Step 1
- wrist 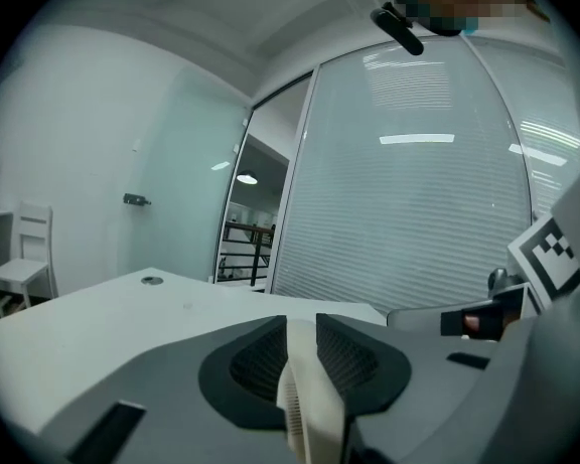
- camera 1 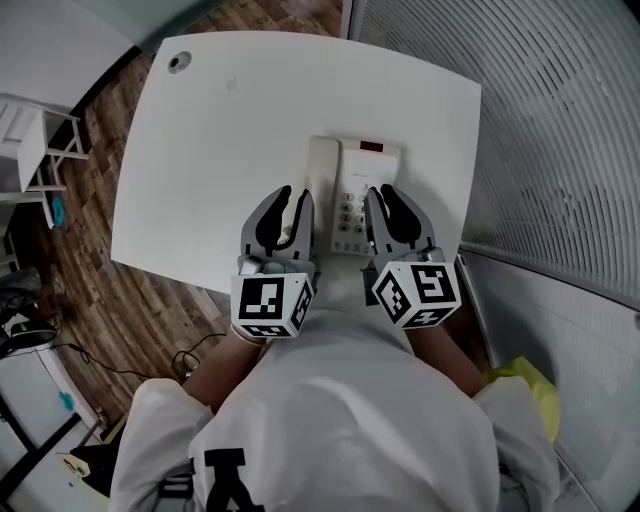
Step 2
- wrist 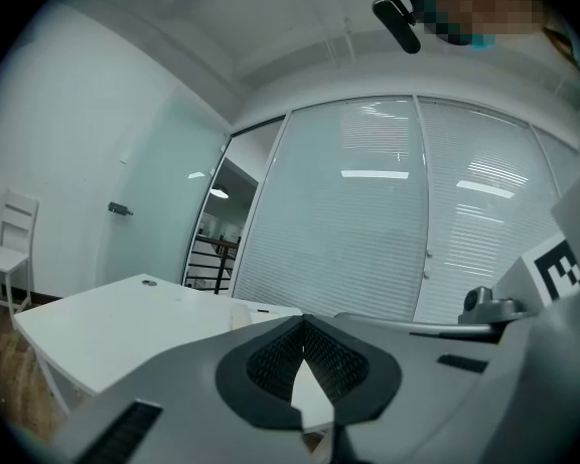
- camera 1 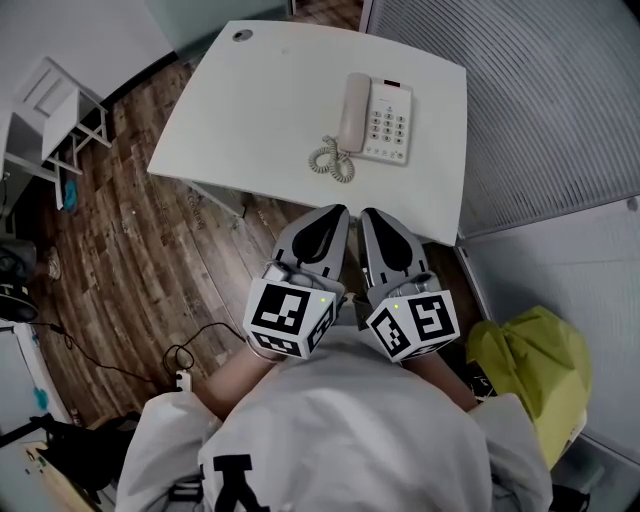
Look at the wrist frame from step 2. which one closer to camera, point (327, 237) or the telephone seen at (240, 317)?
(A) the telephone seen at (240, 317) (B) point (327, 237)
A
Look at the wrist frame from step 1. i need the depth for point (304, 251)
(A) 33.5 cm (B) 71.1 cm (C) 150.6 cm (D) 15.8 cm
B
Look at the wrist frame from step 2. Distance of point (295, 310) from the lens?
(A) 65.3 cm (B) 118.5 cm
A
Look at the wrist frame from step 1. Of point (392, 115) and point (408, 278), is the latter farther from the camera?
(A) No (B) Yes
A
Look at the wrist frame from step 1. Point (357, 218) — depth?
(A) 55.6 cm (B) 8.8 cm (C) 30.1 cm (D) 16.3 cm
A
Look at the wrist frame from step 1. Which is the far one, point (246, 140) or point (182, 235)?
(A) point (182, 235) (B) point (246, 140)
B
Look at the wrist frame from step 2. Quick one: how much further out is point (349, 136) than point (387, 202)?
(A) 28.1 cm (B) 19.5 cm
B
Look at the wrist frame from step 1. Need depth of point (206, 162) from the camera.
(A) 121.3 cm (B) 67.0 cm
A
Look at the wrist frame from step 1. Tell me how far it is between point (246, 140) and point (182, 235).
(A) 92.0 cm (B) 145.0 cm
B
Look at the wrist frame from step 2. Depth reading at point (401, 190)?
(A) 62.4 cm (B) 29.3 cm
A
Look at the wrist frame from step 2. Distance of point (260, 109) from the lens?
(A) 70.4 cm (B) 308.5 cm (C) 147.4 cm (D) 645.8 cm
C
